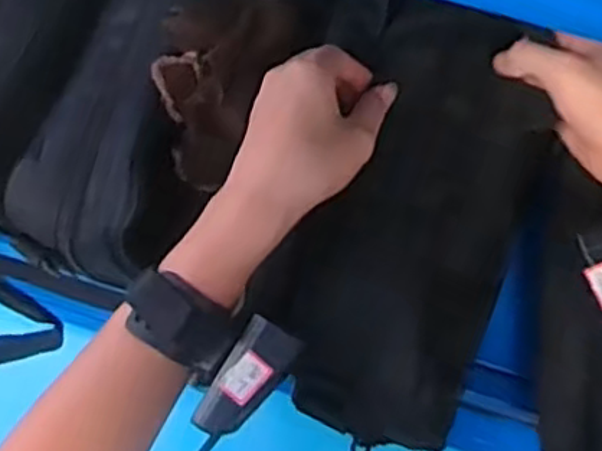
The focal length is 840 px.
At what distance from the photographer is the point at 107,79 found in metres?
0.53

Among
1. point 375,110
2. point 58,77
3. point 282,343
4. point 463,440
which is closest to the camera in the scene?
point 282,343

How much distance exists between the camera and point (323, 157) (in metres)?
0.45

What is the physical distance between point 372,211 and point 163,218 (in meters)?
0.13

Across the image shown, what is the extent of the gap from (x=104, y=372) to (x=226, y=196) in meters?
0.11

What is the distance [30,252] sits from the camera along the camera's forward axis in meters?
0.53

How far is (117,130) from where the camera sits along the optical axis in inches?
20.46

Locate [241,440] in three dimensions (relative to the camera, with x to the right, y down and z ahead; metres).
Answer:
(-0.102, 0.369, 1.459)

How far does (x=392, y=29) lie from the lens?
520 mm

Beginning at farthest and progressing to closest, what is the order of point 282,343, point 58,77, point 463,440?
1. point 463,440
2. point 58,77
3. point 282,343

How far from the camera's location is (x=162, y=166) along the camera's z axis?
1.723 ft

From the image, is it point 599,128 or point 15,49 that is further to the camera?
point 15,49

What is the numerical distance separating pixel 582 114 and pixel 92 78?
29.9cm

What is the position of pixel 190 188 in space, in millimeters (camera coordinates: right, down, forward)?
(-70, -24, 534)

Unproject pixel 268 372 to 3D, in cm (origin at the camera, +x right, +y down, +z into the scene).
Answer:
(-1.7, 7.6, 43.8)

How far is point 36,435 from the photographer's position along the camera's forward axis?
422 mm

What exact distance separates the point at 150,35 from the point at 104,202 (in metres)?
0.11

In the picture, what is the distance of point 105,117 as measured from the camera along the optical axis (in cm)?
52.3

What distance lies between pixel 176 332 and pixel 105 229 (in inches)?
4.78

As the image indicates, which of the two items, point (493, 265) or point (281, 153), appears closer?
point (281, 153)

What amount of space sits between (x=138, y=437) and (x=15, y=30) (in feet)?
0.88

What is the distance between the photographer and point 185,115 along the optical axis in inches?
20.71

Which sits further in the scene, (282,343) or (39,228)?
(39,228)
